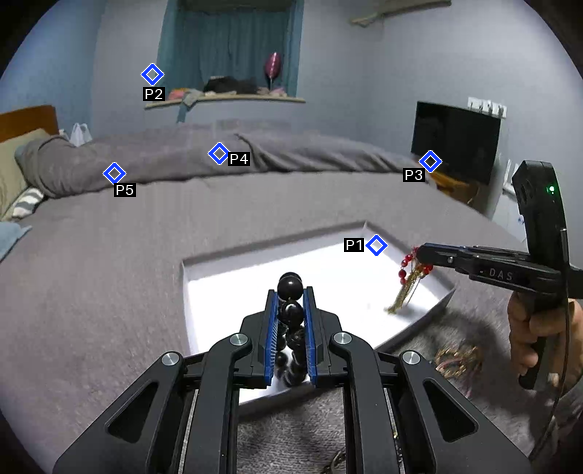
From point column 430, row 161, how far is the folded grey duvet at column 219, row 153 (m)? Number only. 1.474
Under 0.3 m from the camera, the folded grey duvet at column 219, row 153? no
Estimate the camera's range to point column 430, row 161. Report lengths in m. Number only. 1.363
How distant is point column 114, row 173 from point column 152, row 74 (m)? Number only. 1.700
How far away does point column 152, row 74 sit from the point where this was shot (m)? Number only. 1.359
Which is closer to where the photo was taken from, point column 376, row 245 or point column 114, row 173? point column 376, row 245
